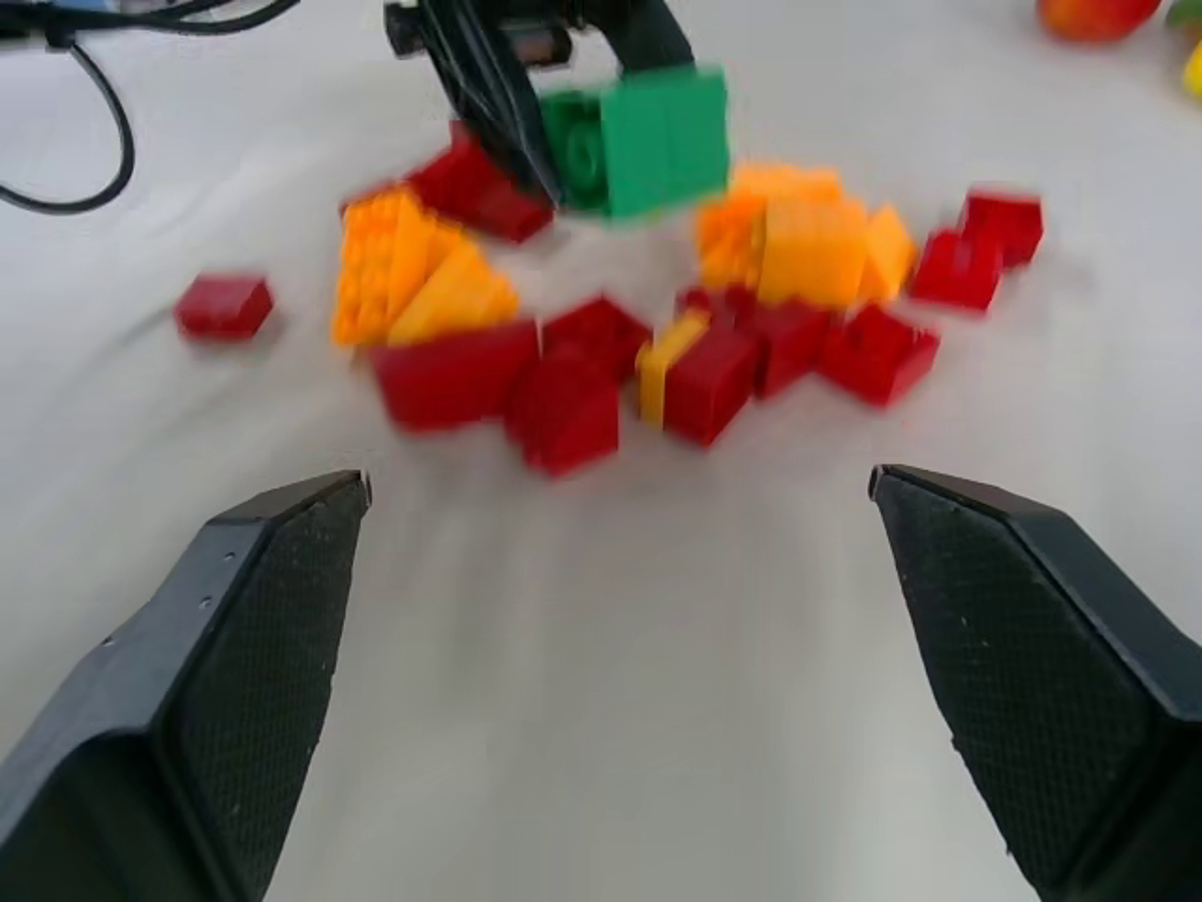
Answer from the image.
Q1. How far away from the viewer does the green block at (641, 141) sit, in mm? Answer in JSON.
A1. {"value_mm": 206}

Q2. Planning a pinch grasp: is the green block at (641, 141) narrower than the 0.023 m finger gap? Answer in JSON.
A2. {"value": false}

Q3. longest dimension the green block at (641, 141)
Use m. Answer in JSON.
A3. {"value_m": 0.052}

